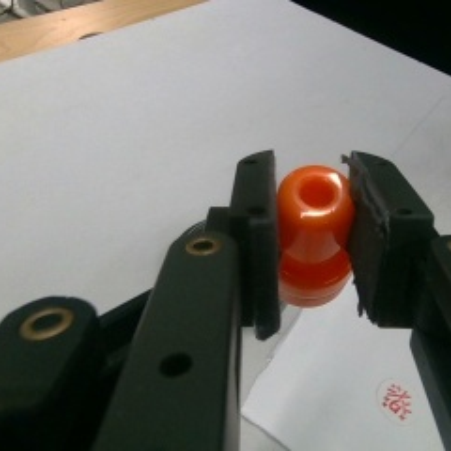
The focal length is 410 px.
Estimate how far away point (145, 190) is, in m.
0.267
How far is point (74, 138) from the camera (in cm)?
28.5
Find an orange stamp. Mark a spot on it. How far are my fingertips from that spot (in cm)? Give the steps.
Where the fingertips would meet: at (301, 208), depth ≈ 10.8 cm
Orange stamp: at (316, 235), depth ≈ 10.0 cm
Ahead = object depth - fingertip depth = 10.0 - 10.8 = -0.8 cm
Right of the fingertips ≈ 0.3 cm
Down from the fingertips ≈ 0.7 cm
Total distance = √(ahead² + right² + down²) = √((-0.8)² + 0.3² + 0.7²) = 1.1 cm
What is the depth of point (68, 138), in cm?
28.4
